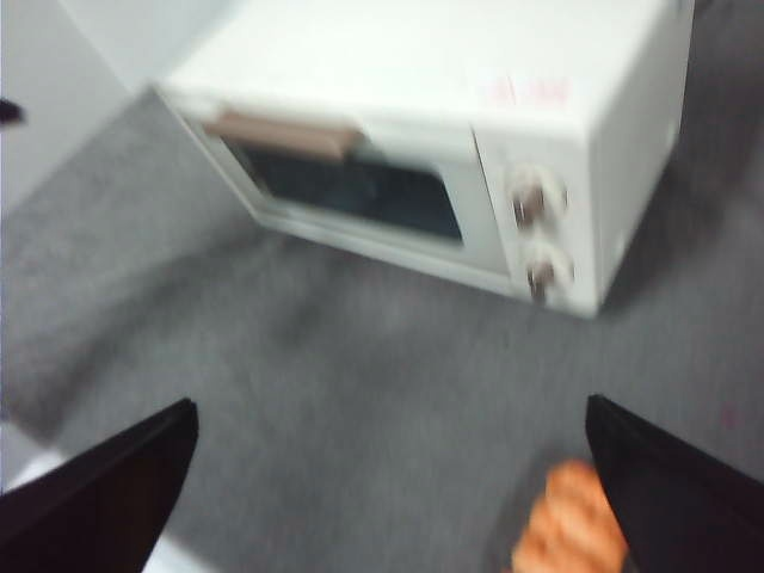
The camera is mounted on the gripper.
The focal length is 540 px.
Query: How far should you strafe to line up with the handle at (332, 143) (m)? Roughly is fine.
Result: 0.04 m to the left
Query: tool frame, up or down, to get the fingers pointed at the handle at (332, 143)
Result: up
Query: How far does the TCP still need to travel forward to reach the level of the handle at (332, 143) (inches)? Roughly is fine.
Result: 10 in
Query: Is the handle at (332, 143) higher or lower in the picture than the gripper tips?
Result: higher
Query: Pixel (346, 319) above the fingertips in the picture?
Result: yes
